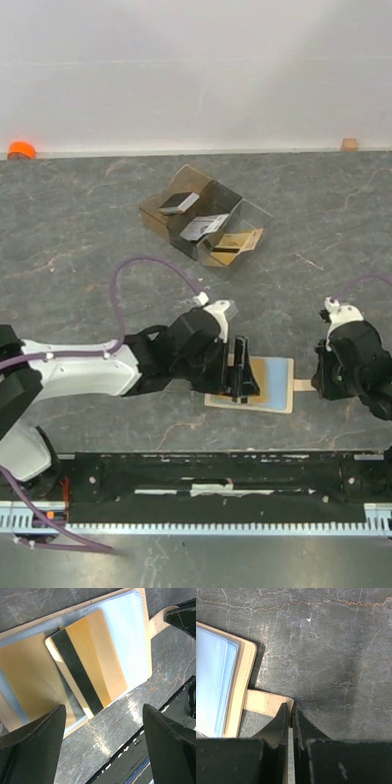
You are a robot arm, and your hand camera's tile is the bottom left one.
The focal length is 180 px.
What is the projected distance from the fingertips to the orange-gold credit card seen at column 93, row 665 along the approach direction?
0.031 m

